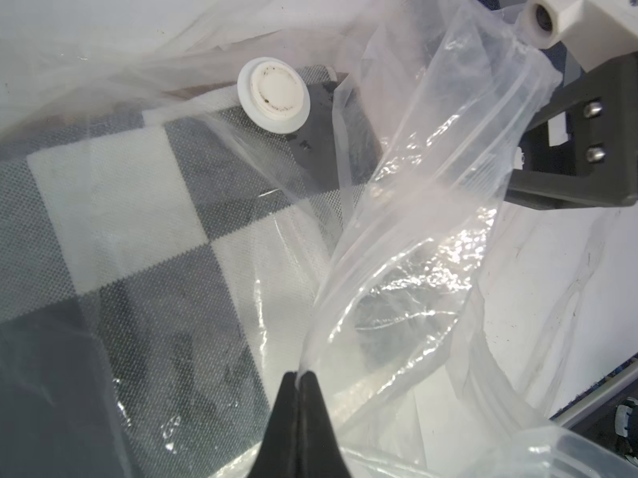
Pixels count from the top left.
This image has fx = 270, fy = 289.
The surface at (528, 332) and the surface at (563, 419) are 103 millimeters apart.
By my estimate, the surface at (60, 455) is 133 millimeters from the camera.
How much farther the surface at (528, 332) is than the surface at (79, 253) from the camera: 215 millimeters.
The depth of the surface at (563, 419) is 349 millimeters.
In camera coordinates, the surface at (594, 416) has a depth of 364 millimeters.
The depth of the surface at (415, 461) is 277 millimeters.
